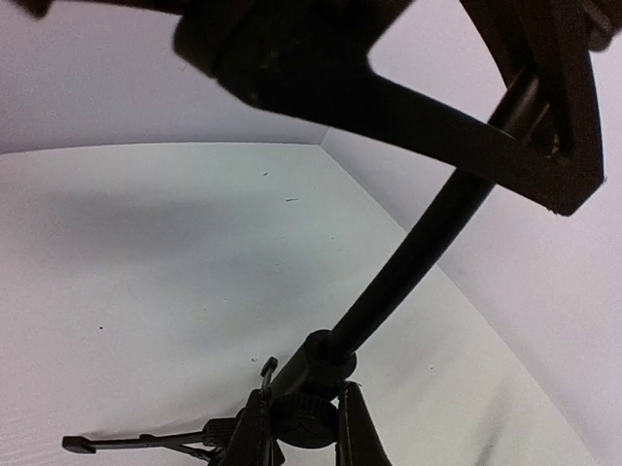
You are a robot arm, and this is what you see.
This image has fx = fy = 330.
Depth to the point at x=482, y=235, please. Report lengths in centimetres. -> It's 49.0 cm away.
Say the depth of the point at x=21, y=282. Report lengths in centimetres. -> Roughly 21.3 cm.
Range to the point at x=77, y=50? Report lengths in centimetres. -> I'd say 28.7 cm.
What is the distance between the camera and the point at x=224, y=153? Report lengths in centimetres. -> Somewhere near 50.0 cm.
